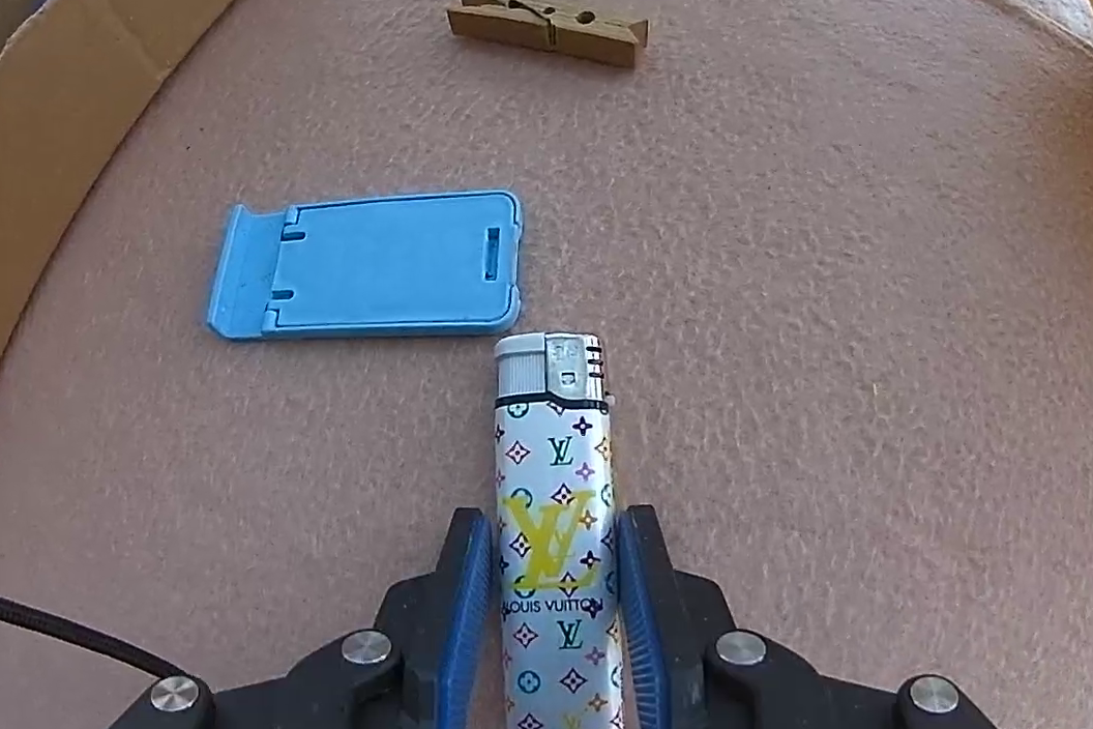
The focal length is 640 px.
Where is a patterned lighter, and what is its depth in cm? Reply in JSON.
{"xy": [557, 534], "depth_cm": 11.4}
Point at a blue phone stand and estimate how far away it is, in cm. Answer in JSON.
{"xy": [374, 262], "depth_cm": 14.7}
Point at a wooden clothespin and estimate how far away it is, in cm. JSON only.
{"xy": [547, 27], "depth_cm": 16.1}
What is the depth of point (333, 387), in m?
0.142
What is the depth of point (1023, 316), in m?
0.133
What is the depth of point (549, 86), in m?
0.166
